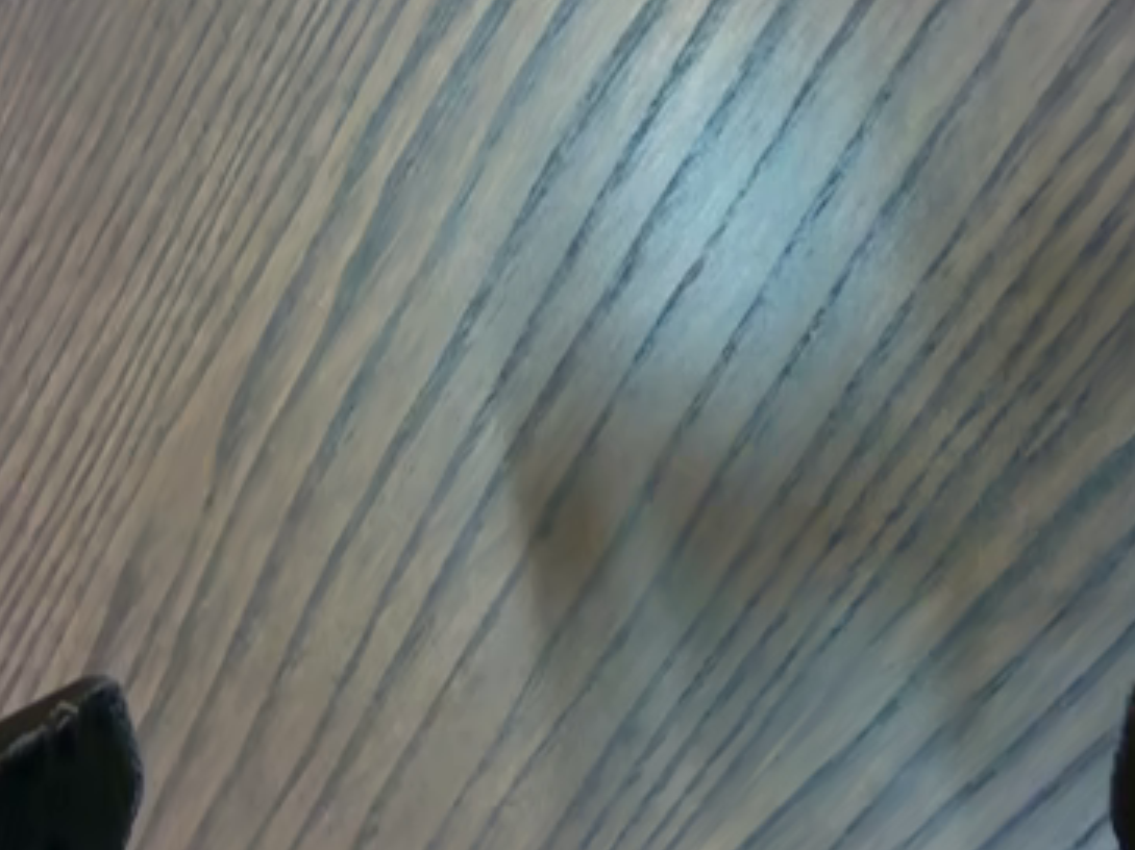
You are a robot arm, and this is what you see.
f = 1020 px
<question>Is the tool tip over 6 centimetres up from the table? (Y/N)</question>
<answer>Y</answer>
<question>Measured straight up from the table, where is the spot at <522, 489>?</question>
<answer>About 0 centimetres</answer>
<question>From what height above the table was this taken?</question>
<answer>About 16 centimetres</answer>
